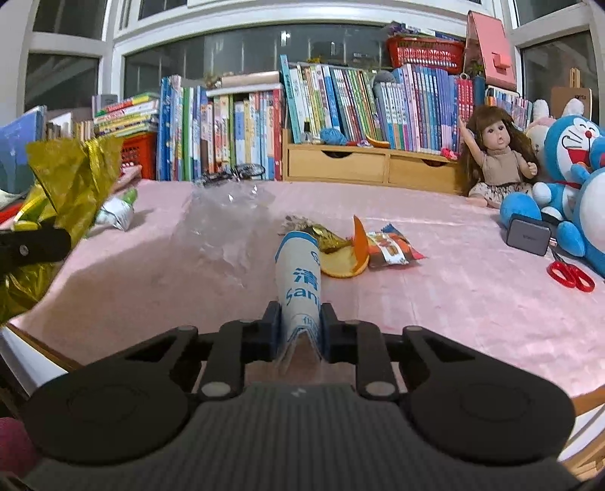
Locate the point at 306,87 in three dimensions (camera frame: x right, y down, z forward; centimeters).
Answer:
(1.8, -39.8, 65.4)

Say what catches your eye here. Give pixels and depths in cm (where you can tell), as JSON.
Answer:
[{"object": "grey box", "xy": [528, 236], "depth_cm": 29.5}, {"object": "clear plastic bag", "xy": [227, 227]}, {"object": "doll", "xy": [499, 159], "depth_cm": 48.1}]

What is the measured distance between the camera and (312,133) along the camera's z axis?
2.243 feet

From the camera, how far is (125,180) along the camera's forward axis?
0.605 metres

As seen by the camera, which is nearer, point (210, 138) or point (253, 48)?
point (210, 138)

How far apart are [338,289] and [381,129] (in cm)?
57.3

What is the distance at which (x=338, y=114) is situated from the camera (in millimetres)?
676

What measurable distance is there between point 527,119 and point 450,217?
17.19 inches

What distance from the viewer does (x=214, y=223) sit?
24.2 centimetres

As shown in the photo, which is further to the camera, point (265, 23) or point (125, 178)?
point (265, 23)

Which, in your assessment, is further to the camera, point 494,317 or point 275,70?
point 275,70

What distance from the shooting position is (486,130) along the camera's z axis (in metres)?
0.474

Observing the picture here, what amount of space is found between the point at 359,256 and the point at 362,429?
198 mm

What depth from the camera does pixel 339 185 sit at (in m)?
0.610

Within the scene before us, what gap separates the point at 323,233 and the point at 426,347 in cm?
21.2

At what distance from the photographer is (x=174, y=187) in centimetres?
60.0

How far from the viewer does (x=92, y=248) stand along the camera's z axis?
28.2 centimetres

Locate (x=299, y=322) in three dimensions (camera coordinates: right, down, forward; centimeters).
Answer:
(0.0, 3.4, 11.4)
